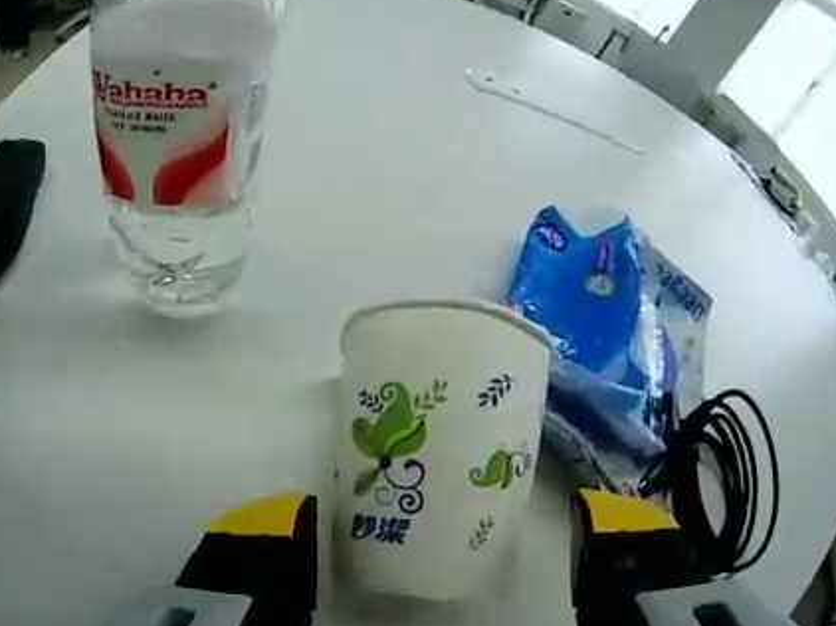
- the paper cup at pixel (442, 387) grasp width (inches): 2.0
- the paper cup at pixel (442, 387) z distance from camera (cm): 9.5
